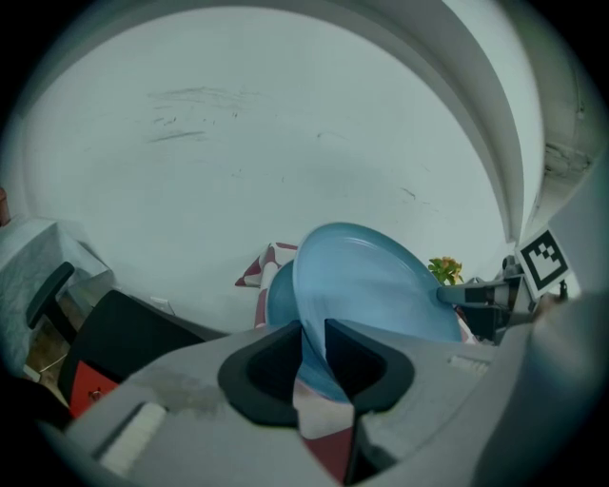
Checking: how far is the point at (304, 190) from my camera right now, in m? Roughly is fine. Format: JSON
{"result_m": 0.32}

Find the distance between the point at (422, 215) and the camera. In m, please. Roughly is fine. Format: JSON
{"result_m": 0.42}

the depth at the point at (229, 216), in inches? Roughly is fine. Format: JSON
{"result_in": 12}

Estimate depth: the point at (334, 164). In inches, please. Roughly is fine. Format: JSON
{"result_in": 12}

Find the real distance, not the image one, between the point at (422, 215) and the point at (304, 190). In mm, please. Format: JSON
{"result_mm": 417}

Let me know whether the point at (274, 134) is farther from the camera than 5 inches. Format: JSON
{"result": true}

